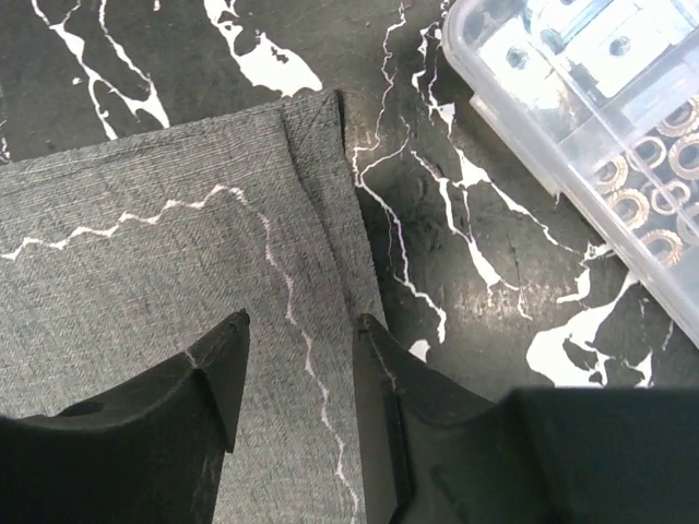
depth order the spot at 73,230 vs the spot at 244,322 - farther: The spot at 73,230
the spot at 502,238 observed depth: 0.16 m
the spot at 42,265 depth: 0.18 m
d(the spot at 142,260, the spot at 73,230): 0.03 m
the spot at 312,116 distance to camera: 0.15 m
